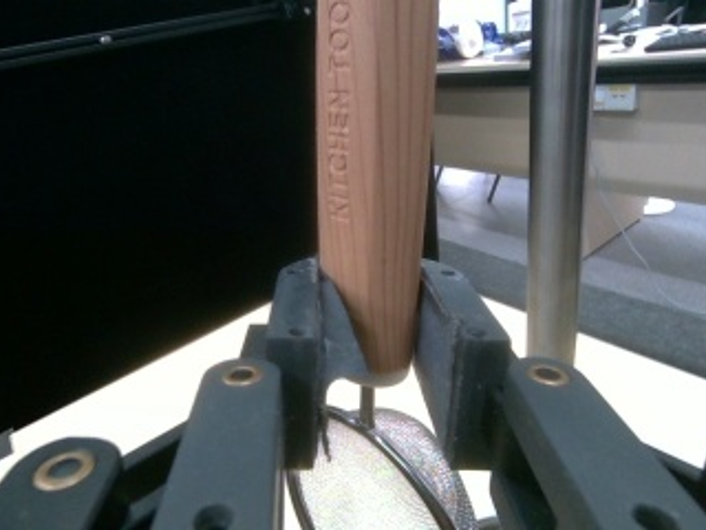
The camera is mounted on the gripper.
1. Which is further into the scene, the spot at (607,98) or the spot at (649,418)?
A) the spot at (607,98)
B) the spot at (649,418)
A
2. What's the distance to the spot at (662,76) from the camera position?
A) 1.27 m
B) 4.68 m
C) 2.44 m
A
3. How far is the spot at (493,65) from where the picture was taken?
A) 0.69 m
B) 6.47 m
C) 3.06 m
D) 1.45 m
D
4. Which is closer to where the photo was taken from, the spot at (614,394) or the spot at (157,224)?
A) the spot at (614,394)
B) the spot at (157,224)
A
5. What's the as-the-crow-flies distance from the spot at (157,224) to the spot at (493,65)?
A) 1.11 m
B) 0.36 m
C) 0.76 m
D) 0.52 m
A
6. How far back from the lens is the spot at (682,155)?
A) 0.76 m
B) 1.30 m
B
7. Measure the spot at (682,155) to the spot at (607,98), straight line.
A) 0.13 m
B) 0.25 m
B
